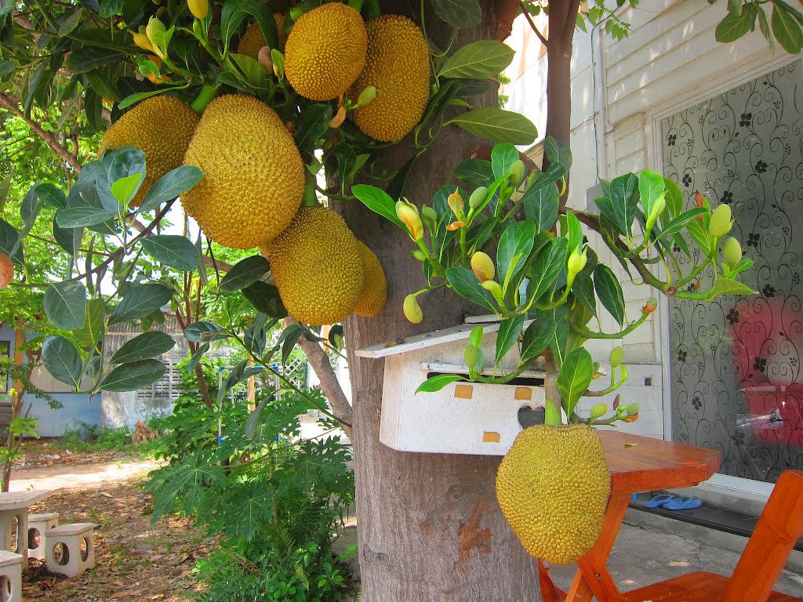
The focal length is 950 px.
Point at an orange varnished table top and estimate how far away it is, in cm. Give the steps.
Location: (655, 463)
Edges: (605, 458), (717, 468)
Span in the image = sqrt((717 - 605)**2 + (468 - 458)**2) = 112 px
Physical span ~ 25.6 cm
Distance from the camera = focal length * physical span / span in the image = 950 * 25.6 / 112 = 217.1 cm
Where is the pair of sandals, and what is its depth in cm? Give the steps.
Location: (673, 502)
Edges: (644, 502), (702, 502)
Span in the image = 702 - 644 = 58 px
Physical span ~ 24.1 cm
Distance from the camera = focal length * physical span / span in the image = 950 * 24.1 / 58 = 394.7 cm
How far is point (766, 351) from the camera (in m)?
3.714
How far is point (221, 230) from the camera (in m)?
1.275
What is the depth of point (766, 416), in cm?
371.6
